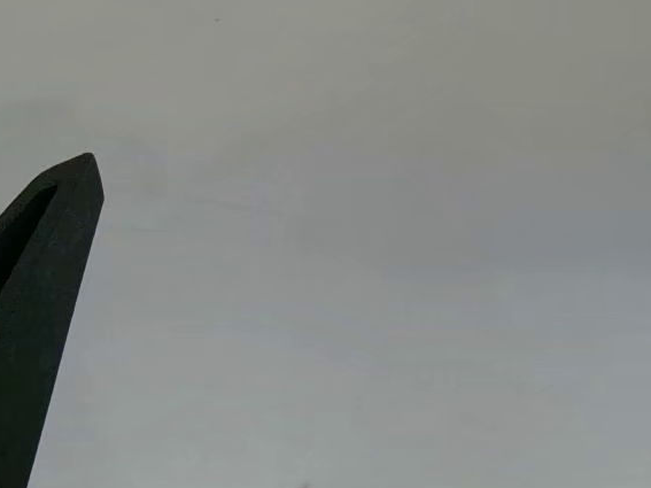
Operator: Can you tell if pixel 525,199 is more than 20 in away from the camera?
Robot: no
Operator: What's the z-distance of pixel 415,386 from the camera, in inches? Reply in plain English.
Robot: The z-distance from the camera to pixel 415,386 is 13.0 in.
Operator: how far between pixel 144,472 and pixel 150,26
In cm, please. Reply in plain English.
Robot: The straight-line distance between pixel 144,472 and pixel 150,26 is 32.5 cm.
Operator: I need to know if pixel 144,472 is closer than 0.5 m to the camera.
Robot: yes
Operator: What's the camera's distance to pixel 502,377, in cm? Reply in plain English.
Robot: Looking through the camera, pixel 502,377 is about 33.4 cm away.
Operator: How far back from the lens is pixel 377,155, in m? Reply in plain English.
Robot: Along the camera's viewing axis, pixel 377,155 is 0.427 m out.
